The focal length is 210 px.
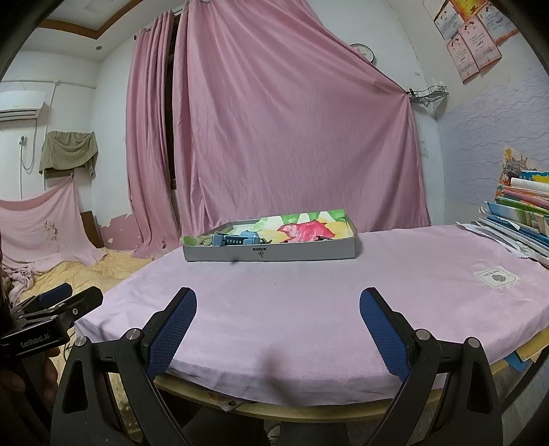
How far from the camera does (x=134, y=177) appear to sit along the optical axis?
155.5 centimetres

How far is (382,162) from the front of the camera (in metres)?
1.054

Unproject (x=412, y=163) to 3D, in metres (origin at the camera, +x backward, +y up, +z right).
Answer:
(-1.023, 0.403, 0.815)

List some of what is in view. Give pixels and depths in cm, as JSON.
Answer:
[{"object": "tray", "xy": [271, 252], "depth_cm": 36.0}]

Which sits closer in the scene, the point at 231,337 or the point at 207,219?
the point at 231,337

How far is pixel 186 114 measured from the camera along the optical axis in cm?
118.5

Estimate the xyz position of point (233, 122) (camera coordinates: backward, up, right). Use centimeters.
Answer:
(-117.6, 67.8, -26.5)

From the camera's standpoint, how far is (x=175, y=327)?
0.272 ft

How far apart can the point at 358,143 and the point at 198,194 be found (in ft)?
3.274

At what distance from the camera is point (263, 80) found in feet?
3.630

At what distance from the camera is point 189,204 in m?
1.243

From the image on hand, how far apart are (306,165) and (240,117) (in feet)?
1.701

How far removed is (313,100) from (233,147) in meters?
0.562

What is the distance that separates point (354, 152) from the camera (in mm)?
1090

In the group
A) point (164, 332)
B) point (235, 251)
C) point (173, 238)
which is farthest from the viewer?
point (173, 238)

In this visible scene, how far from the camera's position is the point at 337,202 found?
1153mm

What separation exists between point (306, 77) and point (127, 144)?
64.14 inches
